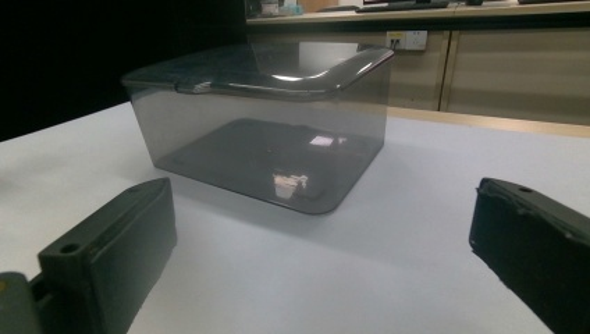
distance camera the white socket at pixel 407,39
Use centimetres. 132.5 cm.
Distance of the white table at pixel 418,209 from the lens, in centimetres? 24.1 cm.
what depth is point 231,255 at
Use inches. 8.4 in.
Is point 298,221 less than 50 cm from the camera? Yes.
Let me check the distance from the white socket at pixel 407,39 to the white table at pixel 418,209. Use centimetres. 129.8 cm.
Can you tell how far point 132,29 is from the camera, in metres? 1.197 m.
